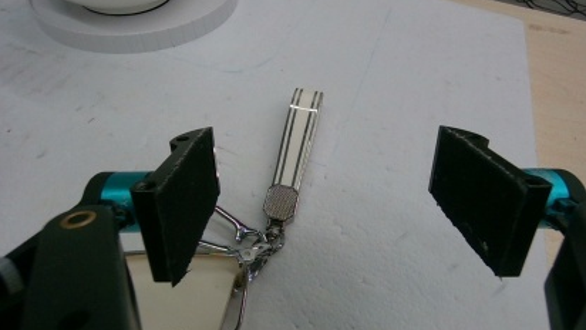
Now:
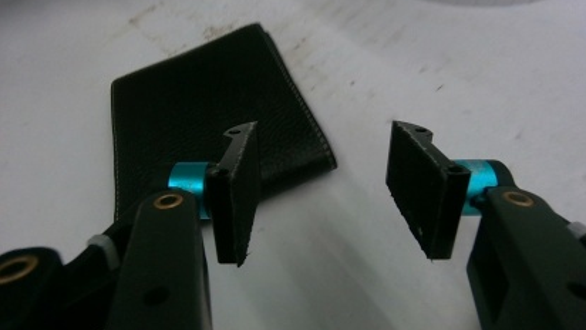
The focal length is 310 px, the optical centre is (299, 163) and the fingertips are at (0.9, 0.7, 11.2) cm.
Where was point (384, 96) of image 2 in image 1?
[39, 136]
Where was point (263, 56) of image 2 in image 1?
out of view
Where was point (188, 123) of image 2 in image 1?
out of view
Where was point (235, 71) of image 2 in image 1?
out of view
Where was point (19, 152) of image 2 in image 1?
out of view
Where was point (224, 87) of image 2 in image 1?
out of view
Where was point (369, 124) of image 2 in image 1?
[18, 162]
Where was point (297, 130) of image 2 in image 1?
out of view
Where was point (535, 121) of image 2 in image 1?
[160, 130]
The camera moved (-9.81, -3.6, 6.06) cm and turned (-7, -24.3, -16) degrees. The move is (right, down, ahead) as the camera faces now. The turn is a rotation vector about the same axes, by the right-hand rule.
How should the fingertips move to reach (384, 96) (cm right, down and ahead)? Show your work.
Match in image 1: (39, 136)
Lens distortion: small
Without the rotation = (39, 136) rotated by (7, 24.3, 16) degrees = (225, 64)
Parallax in x = 225 - 384 = -159 px
Pixels from centre = 225 - 299 = -74 px
Depth = (focal length × move right - pixels from centre × move ahead) / parallax = (310 × (-9.81) - (-74) × 6.06) / (-159) = (-3041.1 - (-448.44)) / (-159) = -2592.66 / (-159) = 16.3 cm
Right of the camera = (x - centre x) × depth / focal length = (384 - 299) × 16.3 / 310 = 4.5 cm
Down from the camera = (y - centre y) × depth / focal length = (96 - 163) × 16.3 / 310 = -3.5 cm
From the fingertips = (right, down, depth) - fingertips = (4.5, -3.5, 16.3) - (0.9, 0.7, 11.2) = (3.6, -4.2, 5.1) cm
Would the fingertips close on that exact spot? no
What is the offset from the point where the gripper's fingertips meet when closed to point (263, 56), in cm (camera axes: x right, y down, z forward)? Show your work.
Match in image 1: out of view, so can't triangulate
Depth ≈ 18.0 cm
Right of the camera = (x - centre x) × depth / focal length = (263 - 299) × 18.0 / 310 = -2.1 cm
Down from the camera = (y - centre y) × depth / focal length = (56 - 163) × 18.0 / 310 = -6.2 cm
From the fingertips = (right, down, depth) - fingertips = (-2.1, -6.2, 18.0) - (0.9, 0.7, 11.2) = (-3.0, -6.9, 6.8) cm
Would the fingertips close on that exact spot? no
